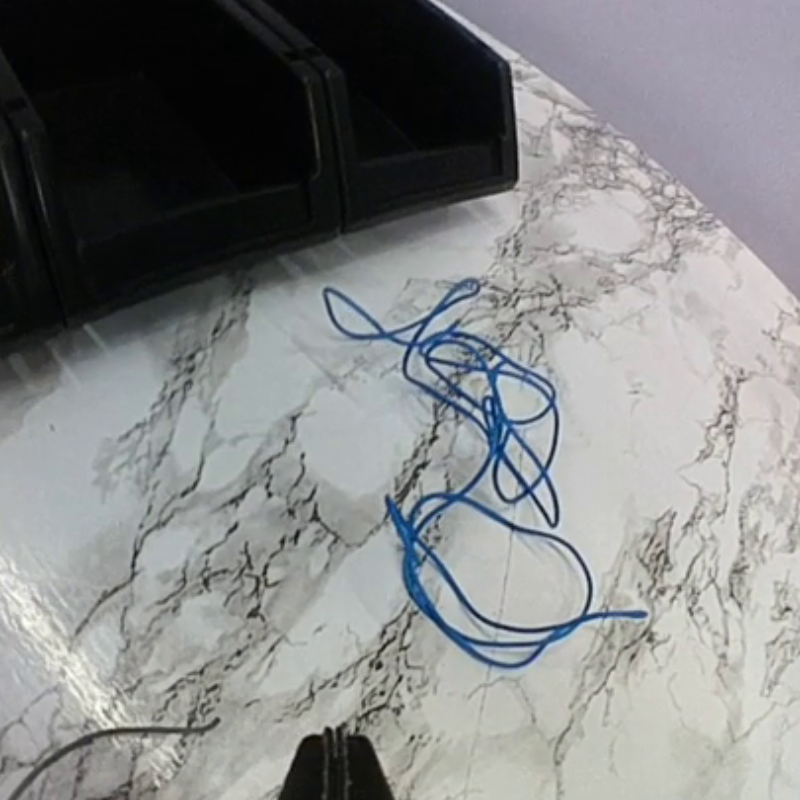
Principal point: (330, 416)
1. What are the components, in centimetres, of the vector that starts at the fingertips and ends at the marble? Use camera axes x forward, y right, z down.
(11.8, -6.9, -1.8)
